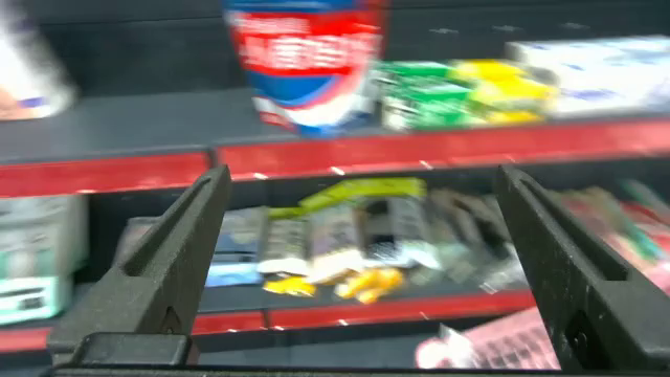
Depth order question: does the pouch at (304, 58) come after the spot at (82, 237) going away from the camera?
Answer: No.
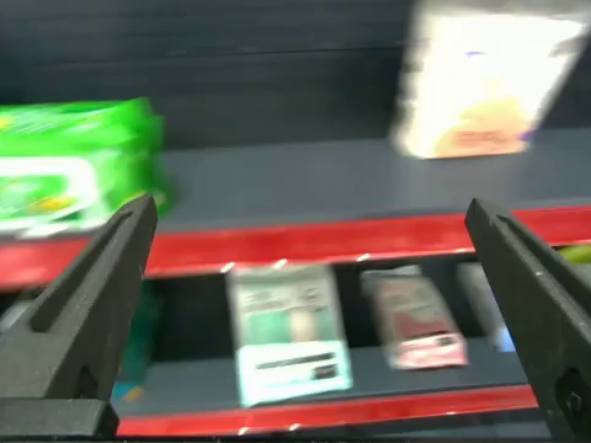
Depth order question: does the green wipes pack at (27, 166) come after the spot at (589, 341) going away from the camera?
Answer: Yes.
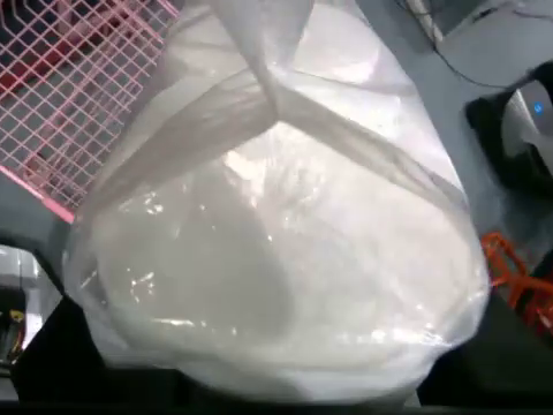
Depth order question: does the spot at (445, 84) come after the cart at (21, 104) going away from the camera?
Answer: Yes.
